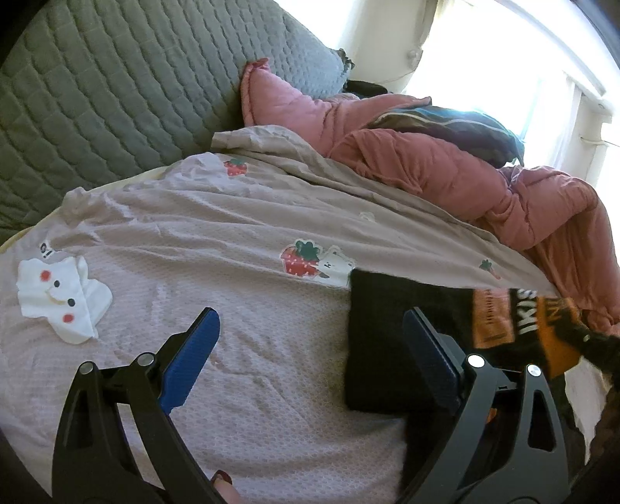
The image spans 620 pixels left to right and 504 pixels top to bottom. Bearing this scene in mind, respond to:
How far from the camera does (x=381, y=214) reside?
45.7cm

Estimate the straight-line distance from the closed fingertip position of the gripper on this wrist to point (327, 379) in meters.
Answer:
0.084

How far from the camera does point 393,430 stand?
140 mm

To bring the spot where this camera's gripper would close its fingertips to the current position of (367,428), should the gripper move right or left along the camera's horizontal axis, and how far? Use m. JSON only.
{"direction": "right", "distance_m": 0.044}

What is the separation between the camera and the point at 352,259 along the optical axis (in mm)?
317

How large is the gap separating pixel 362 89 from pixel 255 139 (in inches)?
56.80

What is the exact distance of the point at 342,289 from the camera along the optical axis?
0.266 m

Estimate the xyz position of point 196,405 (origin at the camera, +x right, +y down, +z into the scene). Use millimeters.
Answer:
(-77, 107, 122)

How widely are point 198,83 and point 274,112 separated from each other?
0.212 m

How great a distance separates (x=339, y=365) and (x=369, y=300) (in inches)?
2.97

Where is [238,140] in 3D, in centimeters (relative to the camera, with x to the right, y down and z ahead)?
(-15.0, -22.6, 45.2)

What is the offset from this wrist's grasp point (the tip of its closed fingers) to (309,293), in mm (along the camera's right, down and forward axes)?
(0, 13, 117)

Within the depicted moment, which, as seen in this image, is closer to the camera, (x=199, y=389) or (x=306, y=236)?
(x=199, y=389)

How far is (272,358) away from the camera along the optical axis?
0.177 m

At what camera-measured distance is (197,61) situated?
0.366 m

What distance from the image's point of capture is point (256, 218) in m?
0.318

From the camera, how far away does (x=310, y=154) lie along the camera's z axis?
50.7cm

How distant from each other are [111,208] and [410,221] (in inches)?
20.28

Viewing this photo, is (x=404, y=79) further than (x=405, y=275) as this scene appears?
Yes

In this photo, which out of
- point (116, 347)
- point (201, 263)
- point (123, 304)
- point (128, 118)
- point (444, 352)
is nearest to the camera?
point (444, 352)

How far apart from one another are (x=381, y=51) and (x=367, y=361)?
293.4 centimetres

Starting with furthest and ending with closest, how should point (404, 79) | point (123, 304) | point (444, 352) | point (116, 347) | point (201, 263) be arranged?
point (404, 79)
point (201, 263)
point (123, 304)
point (116, 347)
point (444, 352)

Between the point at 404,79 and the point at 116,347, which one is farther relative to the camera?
the point at 404,79

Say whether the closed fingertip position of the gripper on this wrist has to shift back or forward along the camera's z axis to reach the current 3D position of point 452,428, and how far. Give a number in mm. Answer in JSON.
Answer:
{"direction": "back", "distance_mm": 93}

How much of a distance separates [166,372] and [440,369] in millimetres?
95

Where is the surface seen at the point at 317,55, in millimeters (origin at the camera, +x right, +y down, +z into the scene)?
(40, -968, 915)

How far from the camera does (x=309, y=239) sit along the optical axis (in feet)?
1.039
